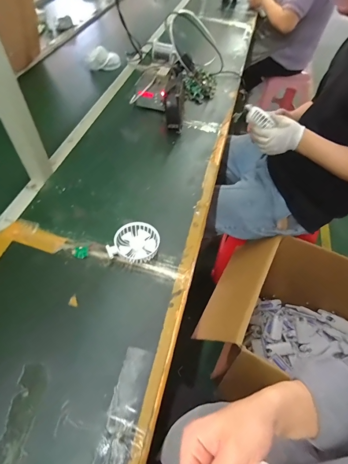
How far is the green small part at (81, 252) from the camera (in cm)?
56.1
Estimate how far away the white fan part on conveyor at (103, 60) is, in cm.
105.7
